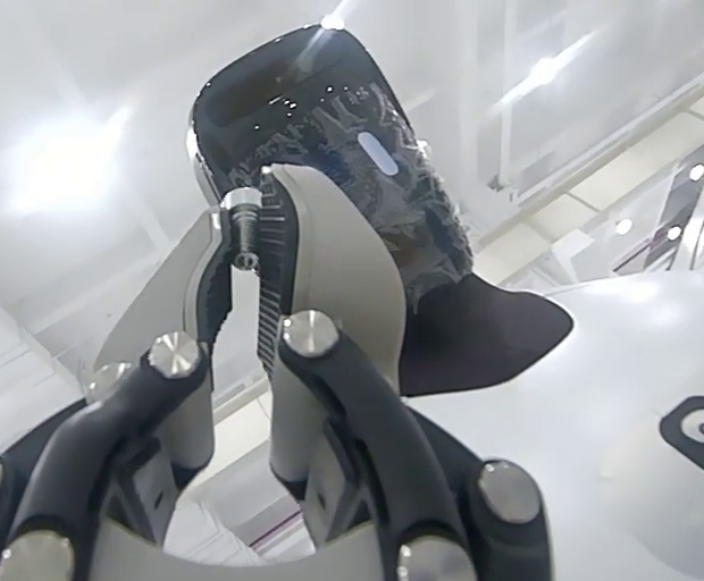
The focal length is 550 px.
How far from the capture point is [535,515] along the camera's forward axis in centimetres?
7.8

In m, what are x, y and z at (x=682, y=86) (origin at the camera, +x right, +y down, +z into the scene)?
(2.987, -1.842, 5.270)

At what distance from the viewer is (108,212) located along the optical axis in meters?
3.633

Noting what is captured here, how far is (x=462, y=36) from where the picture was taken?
397.9 centimetres

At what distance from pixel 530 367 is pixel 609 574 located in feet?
0.338

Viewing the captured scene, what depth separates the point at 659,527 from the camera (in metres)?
0.239

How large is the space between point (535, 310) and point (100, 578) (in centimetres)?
33.4

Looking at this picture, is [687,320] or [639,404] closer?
[639,404]

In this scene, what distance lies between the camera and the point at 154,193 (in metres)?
3.709

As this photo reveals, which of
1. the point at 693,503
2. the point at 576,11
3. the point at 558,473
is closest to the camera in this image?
the point at 693,503

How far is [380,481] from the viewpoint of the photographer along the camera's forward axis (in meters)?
0.075

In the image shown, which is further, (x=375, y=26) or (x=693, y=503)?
(x=375, y=26)

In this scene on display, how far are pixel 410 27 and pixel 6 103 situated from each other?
2.827 meters

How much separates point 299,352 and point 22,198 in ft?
12.806

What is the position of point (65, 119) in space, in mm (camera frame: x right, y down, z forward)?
(-1766, -1082, 3141)

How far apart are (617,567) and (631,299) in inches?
6.36

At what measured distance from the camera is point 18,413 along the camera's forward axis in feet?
13.592

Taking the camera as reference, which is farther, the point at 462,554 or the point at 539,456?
the point at 539,456

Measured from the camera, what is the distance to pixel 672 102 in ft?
16.906

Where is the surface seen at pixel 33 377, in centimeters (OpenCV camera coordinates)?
(-240.1, 72.2, 400.1)

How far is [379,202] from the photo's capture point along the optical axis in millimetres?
367

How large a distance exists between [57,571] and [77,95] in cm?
366.7

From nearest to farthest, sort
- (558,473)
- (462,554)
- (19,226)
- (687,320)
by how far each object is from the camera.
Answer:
(462,554), (558,473), (687,320), (19,226)
